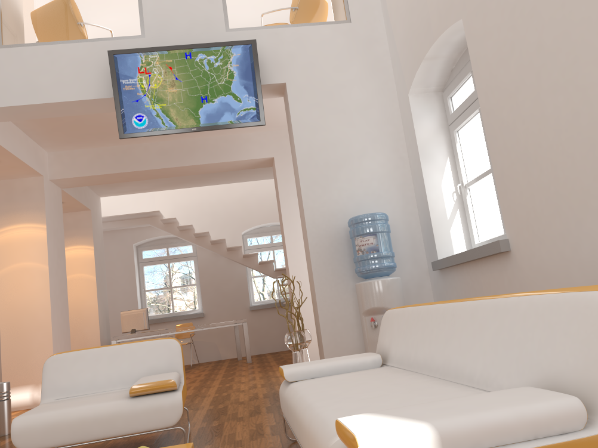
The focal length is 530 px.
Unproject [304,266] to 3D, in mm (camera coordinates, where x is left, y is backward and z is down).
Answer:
(-80, -7467, 606)

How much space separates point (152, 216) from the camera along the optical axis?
1057 cm

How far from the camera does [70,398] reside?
135 inches

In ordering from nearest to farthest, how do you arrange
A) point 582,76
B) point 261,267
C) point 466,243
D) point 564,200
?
point 582,76 → point 564,200 → point 466,243 → point 261,267

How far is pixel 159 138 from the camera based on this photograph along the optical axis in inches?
293

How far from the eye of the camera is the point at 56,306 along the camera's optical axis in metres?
7.06

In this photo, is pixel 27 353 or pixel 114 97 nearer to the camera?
pixel 114 97

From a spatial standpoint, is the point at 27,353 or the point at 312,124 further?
the point at 27,353

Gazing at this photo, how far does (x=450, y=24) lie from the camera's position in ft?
13.2

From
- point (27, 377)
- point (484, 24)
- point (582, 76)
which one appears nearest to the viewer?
point (582, 76)

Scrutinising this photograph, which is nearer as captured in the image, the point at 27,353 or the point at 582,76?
the point at 582,76

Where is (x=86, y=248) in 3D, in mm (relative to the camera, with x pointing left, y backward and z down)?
(3700, -9205, 426)

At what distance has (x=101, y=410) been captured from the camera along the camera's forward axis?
2963 mm

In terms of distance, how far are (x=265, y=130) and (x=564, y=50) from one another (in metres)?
5.34

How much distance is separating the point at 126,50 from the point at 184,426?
3364 mm

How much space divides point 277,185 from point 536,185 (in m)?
4.84

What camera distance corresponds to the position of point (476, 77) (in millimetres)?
3704

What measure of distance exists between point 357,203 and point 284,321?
6.50m

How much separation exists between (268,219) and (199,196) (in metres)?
1.59

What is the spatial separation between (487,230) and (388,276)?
1.04 meters

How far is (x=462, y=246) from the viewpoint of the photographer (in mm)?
4866

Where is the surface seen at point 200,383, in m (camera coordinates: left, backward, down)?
(1.26, -6.77, 2.04)

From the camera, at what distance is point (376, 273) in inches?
183
